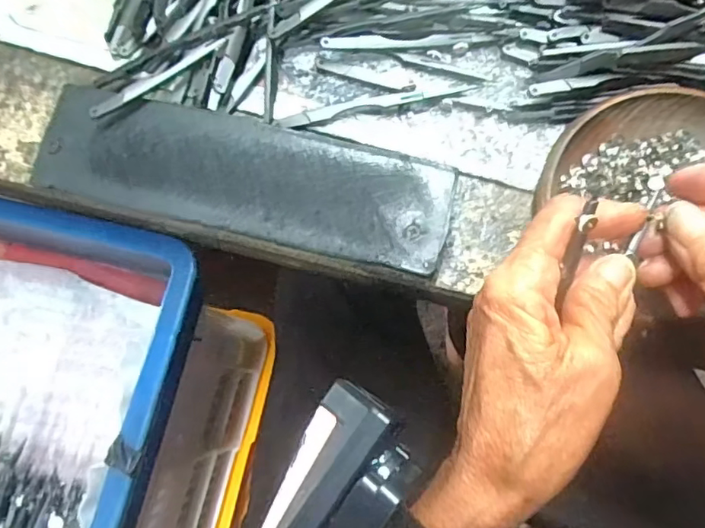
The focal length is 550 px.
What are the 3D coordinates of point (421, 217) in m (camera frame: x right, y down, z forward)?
(0.034, -0.023, 0.268)

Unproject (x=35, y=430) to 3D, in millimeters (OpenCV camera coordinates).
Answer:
(-215, 113, 371)

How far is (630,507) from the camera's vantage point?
0.332m

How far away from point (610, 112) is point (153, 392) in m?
0.280

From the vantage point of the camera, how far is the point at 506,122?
11.25 inches

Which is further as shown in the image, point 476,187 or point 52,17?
point 52,17

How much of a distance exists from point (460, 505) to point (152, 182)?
207mm

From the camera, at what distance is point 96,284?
0.388m

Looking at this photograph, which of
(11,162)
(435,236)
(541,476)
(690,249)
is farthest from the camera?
(11,162)

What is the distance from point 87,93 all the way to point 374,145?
6.14 inches

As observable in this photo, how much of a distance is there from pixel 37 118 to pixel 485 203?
9.73 inches

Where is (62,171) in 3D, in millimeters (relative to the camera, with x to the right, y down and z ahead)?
(-149, -48, 281)

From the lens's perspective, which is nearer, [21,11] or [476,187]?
[476,187]

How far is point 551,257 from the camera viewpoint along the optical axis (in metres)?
0.195

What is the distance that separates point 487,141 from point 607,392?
14.9 centimetres

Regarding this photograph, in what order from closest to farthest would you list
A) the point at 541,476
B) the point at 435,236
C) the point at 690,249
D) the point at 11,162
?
the point at 541,476 < the point at 690,249 < the point at 435,236 < the point at 11,162

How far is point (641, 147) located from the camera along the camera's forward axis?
264 mm

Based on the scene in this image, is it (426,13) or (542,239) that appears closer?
(542,239)

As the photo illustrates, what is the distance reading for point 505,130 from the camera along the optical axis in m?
0.285

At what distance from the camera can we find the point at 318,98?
29.5 centimetres

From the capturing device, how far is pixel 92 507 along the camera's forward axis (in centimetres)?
29.2

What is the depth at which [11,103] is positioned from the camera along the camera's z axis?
12.01 inches

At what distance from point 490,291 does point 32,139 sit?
25.8cm
